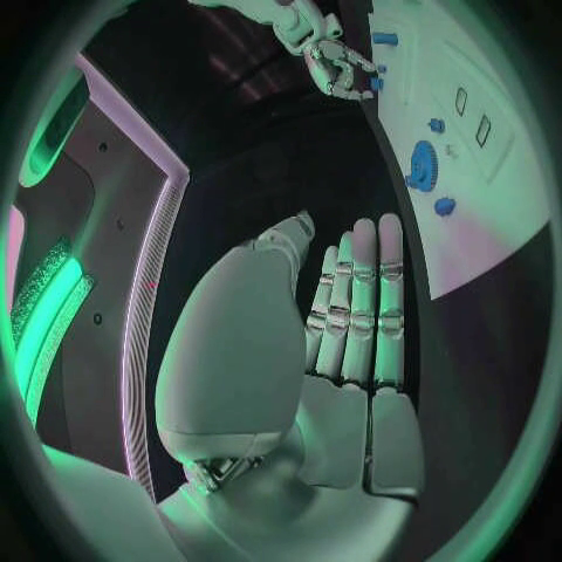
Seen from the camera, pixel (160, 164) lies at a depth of 118.5 cm.
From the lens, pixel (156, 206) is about 119.1 cm away.
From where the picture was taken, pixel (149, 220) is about 113.5 cm away.
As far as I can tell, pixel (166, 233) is 129.8 cm from the camera.
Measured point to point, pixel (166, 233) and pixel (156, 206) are 24.8 cm apart.
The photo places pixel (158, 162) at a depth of 115.6 cm.
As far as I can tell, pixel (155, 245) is 119.6 cm from the camera.
